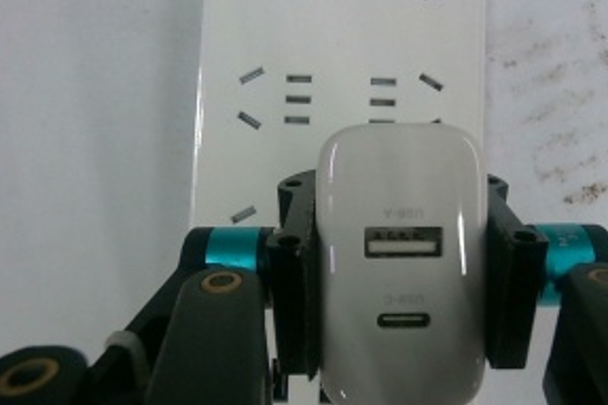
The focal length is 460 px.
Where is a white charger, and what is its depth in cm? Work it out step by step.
Pixel: (403, 210)
Opposite edges: (323, 268), (481, 268)
Span in pixels = 481 - 323 = 158 px
Real span ≈ 3.2 cm
Depth = focal length × real span / span in pixels = 460 × 3.2 / 158 = 9.3 cm
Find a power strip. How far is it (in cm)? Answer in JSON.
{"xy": [333, 54], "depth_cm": 13.8}
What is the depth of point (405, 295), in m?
0.093
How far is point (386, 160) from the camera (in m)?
0.095
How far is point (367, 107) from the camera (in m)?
0.137
